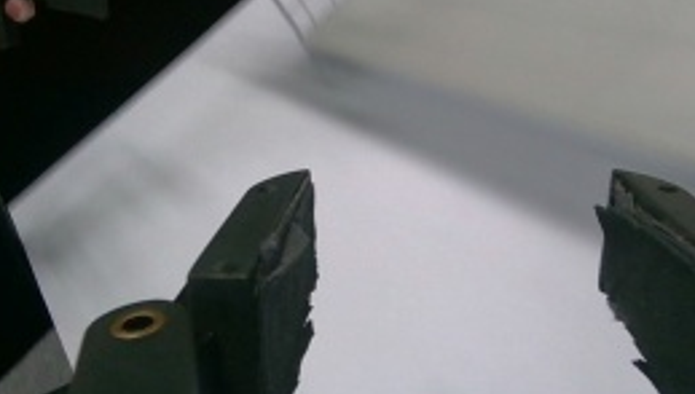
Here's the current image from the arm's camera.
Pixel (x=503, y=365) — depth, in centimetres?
It's 23.2cm away.
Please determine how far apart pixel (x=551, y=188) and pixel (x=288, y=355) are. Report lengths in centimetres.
roughly 21.7cm
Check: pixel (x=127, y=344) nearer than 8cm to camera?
yep
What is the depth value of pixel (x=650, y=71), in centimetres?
That's 26.3cm.
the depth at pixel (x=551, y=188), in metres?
About 0.271m from the camera.
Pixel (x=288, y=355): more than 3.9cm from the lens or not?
yep
